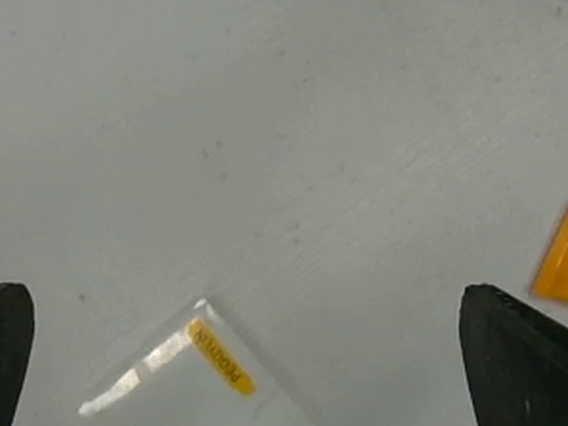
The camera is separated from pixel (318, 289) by 13.1 inches.
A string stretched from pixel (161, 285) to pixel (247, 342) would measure 1.9 inches.
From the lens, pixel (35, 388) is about 13.2 inches away.
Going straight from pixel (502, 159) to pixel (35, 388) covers 9.2 inches.
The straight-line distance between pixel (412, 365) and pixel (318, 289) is 2.1 inches.
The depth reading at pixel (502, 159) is 13.3 inches.
